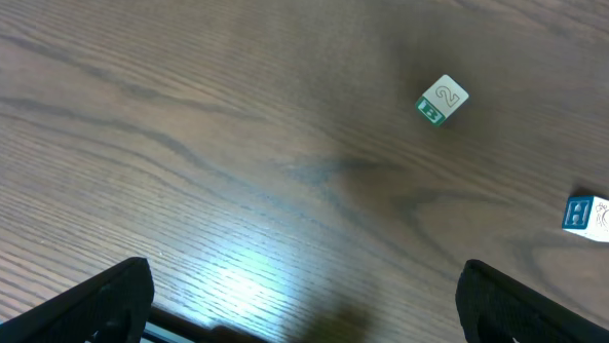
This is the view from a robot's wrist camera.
forward gap from the gripper tips along the approach axis to the blue-sided block: 6.7 inches.
fingertip-to-blue-sided block lateral offset: 9.6 inches right.
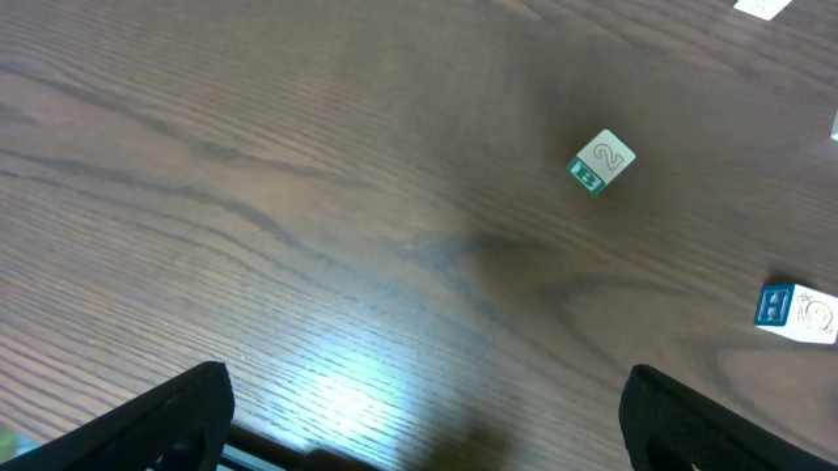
forward gap from the gripper tips along the approach axis to the cube near 604,158: 8.6 inches.
fingertip-to-cube near 604,158 lateral offset: 5.0 inches right.
